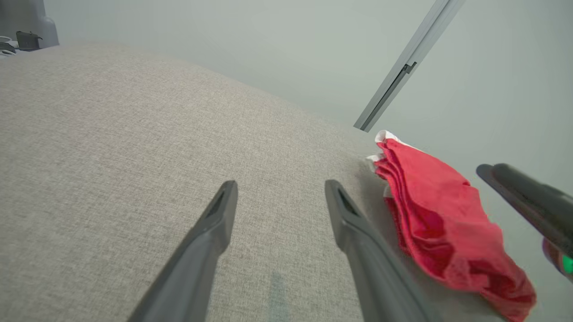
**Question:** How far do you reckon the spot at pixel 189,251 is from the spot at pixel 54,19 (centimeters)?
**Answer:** ~93.3 centimeters

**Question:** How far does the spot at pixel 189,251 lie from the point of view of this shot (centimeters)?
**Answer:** ~6.7 centimeters

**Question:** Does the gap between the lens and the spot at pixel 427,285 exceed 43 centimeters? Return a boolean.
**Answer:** false

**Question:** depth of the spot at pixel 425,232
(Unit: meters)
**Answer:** ~0.197 meters

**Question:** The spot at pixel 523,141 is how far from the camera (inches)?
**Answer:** ~29.4 inches

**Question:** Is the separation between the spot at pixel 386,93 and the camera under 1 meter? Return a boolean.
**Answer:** true

